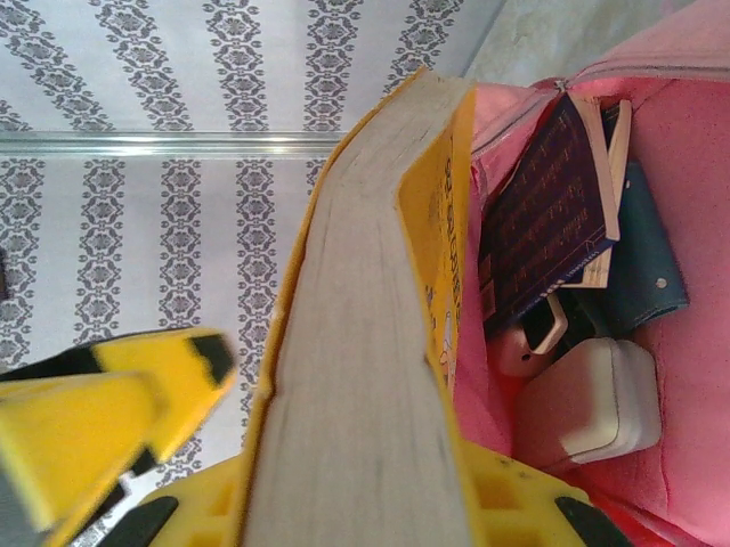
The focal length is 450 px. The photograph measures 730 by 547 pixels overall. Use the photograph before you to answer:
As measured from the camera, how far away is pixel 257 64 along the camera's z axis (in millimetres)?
678

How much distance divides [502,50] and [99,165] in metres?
0.708

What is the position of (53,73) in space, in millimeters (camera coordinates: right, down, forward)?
(-460, -302, 654)

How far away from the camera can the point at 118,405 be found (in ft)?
0.420

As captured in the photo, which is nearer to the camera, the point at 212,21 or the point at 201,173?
the point at 212,21

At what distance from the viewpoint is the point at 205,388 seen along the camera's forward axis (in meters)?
0.183

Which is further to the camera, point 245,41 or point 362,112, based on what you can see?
point 362,112

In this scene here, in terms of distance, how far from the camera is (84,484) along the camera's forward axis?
0.385ft

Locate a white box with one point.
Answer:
[592,411]

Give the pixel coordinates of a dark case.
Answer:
[645,261]

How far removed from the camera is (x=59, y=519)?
11.2cm

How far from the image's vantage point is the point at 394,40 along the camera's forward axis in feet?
2.140

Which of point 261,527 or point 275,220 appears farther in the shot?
point 275,220

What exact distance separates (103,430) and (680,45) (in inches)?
12.33

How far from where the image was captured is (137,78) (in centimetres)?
68.1

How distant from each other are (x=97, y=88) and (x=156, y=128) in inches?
4.93

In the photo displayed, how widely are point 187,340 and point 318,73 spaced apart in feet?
2.074

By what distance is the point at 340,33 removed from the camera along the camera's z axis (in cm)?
63.1

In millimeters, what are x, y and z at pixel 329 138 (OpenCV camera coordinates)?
(-71, -275, 880)
